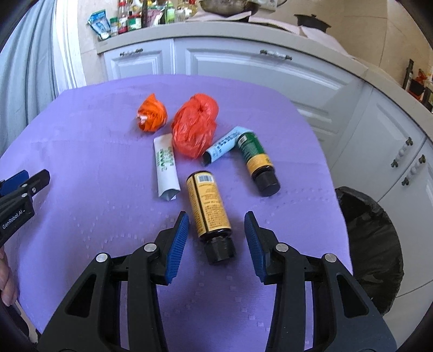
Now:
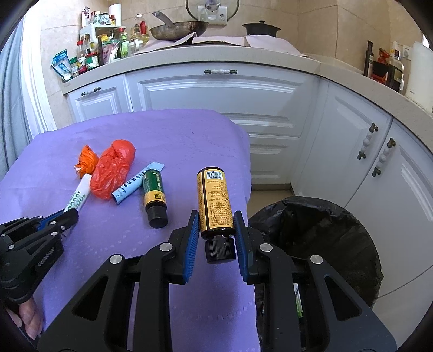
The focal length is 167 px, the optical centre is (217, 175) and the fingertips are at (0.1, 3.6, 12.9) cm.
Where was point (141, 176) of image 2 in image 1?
[235, 137]
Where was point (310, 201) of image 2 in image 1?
[358, 194]
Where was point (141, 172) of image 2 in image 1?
[230, 133]
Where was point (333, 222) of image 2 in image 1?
[371, 217]
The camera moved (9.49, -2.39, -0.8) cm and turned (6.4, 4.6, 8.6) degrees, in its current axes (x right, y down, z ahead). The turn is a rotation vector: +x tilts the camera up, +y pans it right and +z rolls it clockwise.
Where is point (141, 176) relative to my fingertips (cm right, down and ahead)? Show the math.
Match in image 1: (235, 137)
Lens distortion: too large to triangulate
Depth ≈ 19.7 cm
Right of the camera ≈ -9.6 cm
Down from the camera ≈ 0.2 cm
From the fingertips = (right, down, depth) - fingertips = (-9.6, 0.2, 19.7) - (0.1, 3.6, 12.9) = (-9.7, -3.4, 6.8) cm
Is that point where the fingertips would close? no
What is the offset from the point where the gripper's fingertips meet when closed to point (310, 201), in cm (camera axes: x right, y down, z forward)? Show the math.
Match in image 1: (358, 194)
Lens distortion: too large to triangulate
Depth ≈ 26.9 cm
Right of the camera ≈ 17.2 cm
Down from the camera ≈ 4.9 cm
From the fingertips = (right, down, depth) - fingertips = (17.2, 4.9, 26.9) - (0.1, 3.6, 12.9) = (17.1, 1.3, 14.0) cm
Is that point where the fingertips would close? no
